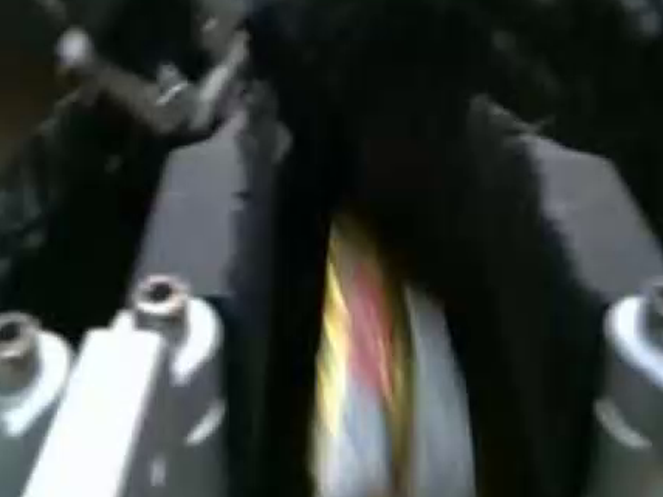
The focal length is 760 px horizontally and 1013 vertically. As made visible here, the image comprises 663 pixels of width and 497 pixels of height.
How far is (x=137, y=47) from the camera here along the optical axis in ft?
0.693

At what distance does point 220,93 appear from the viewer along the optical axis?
23.7cm

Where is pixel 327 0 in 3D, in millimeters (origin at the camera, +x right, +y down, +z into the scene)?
(-2, -63, 249)

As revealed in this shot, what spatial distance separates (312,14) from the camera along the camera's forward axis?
25.0 centimetres

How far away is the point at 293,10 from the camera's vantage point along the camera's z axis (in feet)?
0.819

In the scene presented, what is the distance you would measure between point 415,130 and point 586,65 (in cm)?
5.8

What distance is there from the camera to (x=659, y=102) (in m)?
0.216

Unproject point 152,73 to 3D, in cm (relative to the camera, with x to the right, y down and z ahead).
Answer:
(-5.3, -3.9, 22.0)

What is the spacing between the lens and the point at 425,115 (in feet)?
0.840

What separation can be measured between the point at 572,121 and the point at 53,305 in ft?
0.537

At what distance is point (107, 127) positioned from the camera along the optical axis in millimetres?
226

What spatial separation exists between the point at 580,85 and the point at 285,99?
0.096 m

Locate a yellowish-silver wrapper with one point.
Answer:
(388, 462)

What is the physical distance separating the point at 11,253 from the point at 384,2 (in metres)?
0.130

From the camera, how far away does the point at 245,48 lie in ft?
0.795
